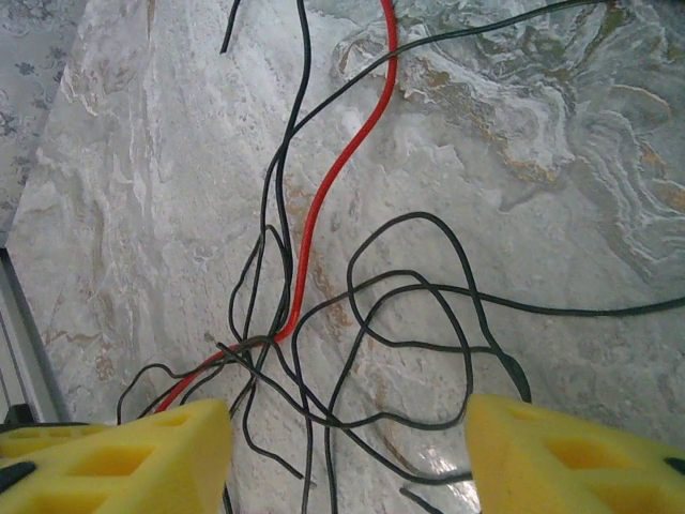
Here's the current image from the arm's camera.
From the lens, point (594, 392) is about 10.5 centimetres away.
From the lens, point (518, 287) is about 11.9 centimetres away.
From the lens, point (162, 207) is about 23.8 centimetres away.
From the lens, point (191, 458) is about 7.0 centimetres away.
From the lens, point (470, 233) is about 12.9 centimetres away.
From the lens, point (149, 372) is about 22.7 centimetres away.
